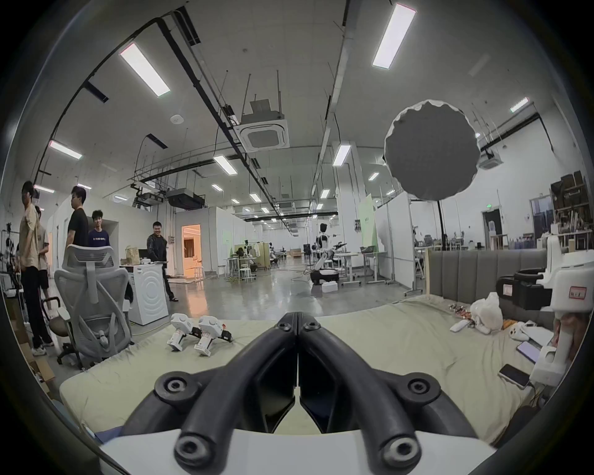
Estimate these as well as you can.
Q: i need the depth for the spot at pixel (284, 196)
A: 28 feet.
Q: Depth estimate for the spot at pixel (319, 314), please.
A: 8 feet.
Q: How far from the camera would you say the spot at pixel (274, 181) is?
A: 28 feet.
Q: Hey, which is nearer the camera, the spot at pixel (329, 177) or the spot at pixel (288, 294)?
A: The spot at pixel (288, 294).
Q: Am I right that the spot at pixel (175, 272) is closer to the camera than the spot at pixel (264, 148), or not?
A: No.
